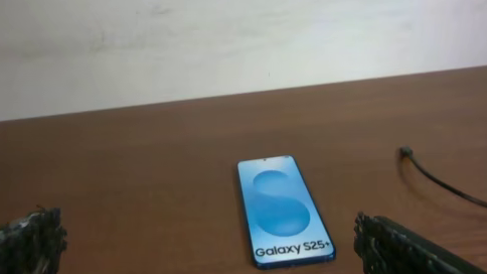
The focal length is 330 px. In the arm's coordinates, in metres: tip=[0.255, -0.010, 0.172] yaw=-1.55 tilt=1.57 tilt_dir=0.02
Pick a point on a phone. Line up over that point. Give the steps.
Phone: pixel (291, 241)
Where the gripper would land: below the image
Offset right in the image ~ 0.051 m
Offset up in the image ~ 0.152 m
Image right, in the arm's axes = (cos(yaw), sin(yaw)) = (cos(-1.55), sin(-1.55)) = (0.021, -1.000)
Image up, in the arm's axes = (-sin(yaw), cos(yaw)) = (1.000, 0.021)
Move = offset right * image right + offset up * image up = 0.051 * (0.021, -1.000) + 0.152 * (1.000, 0.021) = (0.153, -0.048) m
Goal = tip + move = (0.255, -0.010) + (0.153, -0.048) = (0.408, -0.058) m
Distance to move = sqrt(0.153**2 + (-0.048)**2) = 0.160 m
Lined up before moving (within 0.02 m)? 0.160 >= 0.02, so no
